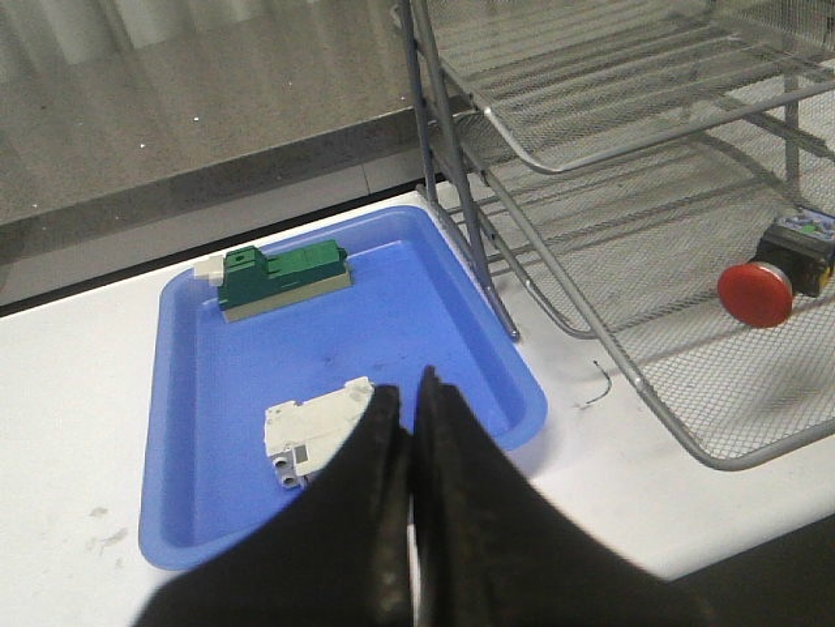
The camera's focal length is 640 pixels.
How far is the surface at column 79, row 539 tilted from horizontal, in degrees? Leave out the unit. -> 0
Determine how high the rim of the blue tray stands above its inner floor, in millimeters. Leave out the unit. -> 29
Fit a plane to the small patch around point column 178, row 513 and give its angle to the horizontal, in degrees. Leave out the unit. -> 66
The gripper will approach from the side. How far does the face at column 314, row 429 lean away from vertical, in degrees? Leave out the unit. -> 89
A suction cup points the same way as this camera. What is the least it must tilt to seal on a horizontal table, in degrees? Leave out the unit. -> 51
